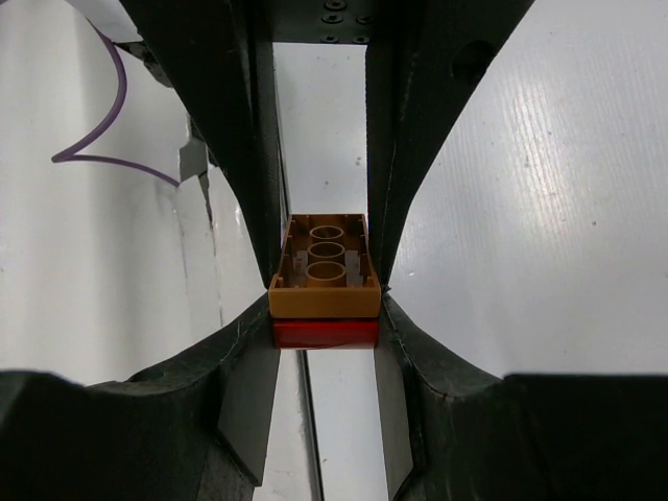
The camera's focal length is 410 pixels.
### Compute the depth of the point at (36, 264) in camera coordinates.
About 60.0 centimeters.

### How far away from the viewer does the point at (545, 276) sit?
About 35.1 centimeters.

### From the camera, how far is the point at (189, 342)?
About 49.2 centimeters.

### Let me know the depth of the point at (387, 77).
About 9.6 centimeters.

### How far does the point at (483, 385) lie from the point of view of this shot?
About 6.6 centimeters.

